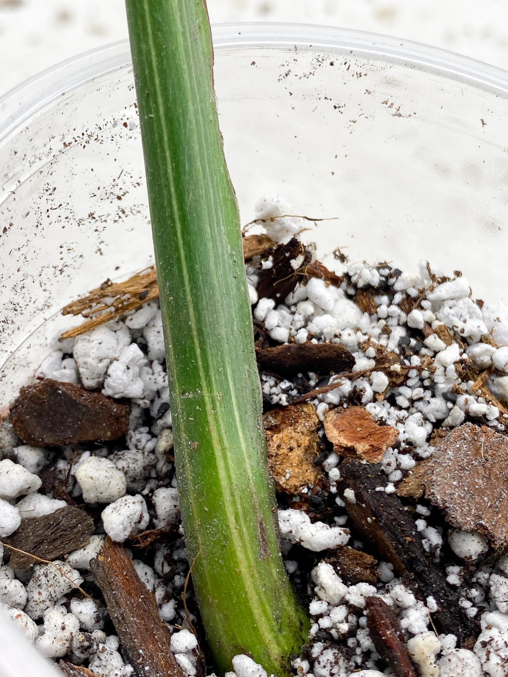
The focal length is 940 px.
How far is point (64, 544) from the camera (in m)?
0.150
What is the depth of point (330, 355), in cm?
16.4
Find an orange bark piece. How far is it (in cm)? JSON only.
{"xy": [292, 447], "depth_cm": 15.8}
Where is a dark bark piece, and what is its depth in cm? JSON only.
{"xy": [403, 547], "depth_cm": 14.8}
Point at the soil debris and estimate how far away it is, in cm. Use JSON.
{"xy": [135, 291], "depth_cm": 17.1}
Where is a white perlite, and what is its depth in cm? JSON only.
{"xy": [49, 586], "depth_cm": 14.7}
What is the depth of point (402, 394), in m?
0.165
